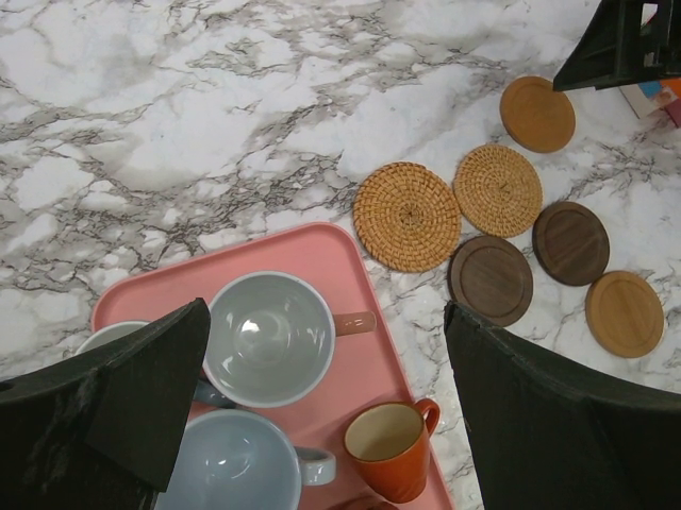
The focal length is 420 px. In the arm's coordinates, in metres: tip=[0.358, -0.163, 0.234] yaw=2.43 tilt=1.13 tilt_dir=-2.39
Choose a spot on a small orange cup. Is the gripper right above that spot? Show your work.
Small orange cup: at (386, 443)
Spot straight below the gripper: (284, 339)
Gap right in the picture ≈ 0.083 m
Gap up in the picture ≈ -0.078 m
Picture right, in the arm's axes = (cos(yaw), sin(yaw)) = (cos(2.43), sin(2.43)) = (-0.757, 0.653)
Picture up, in the arm's axes = (-sin(yaw), cos(yaw)) = (-0.653, -0.757)
Move = gap right · picture right + gap up · picture up = 0.083 · (-0.757, 0.653) + (-0.078) · (-0.653, -0.757) = (-0.012, 0.113) m
New position = tip + move = (0.358, -0.163) + (-0.012, 0.113) = (0.346, -0.050) m
Length of the move = √((-0.012)² + 0.113²) = 0.114 m
Lined up (within 0.02 m)? 0.114 ≥ 0.02, so no
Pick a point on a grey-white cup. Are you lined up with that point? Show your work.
Grey-white cup: at (237, 461)
Spot straight below the gripper: (284, 339)
Gap right in the picture ≈ -0.029 m
Gap up in the picture ≈ -0.084 m
Picture right, in the arm's axes = (cos(yaw), sin(yaw)) = (cos(2.43), sin(2.43)) = (-0.757, 0.653)
Picture up, in the arm's axes = (-sin(yaw), cos(yaw)) = (-0.653, -0.757)
Move = gap right · picture right + gap up · picture up = -0.029 · (-0.757, 0.653) + (-0.084) · (-0.653, -0.757) = (0.077, 0.045) m
New position = tip + move = (0.358, -0.163) + (0.077, 0.045) = (0.435, -0.118) m
Length of the move = √(0.077² + 0.045²) = 0.089 m
Lined up (within 0.02 m)? 0.089 ≥ 0.02, so no
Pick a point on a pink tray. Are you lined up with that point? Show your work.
Pink tray: at (317, 252)
Spot straight below the gripper: (284, 339)
Gap right in the picture ≈ 0.030 m
Gap up in the picture ≈ 0.079 m
Picture right, in the arm's axes = (cos(yaw), sin(yaw)) = (cos(2.43), sin(2.43)) = (-0.757, 0.653)
Picture up, in the arm's axes = (-sin(yaw), cos(yaw)) = (-0.653, -0.757)
Move = gap right · picture right + gap up · picture up = 0.030 · (-0.757, 0.653) + 0.079 · (-0.653, -0.757) = (-0.074, -0.040) m
New position = tip + move = (0.358, -0.163) + (-0.074, -0.040) = (0.284, -0.203) m
Length of the move = √((-0.074)² + (-0.040)²) = 0.084 m
Lined up (within 0.02 m)? 0.084 ≥ 0.02, so no
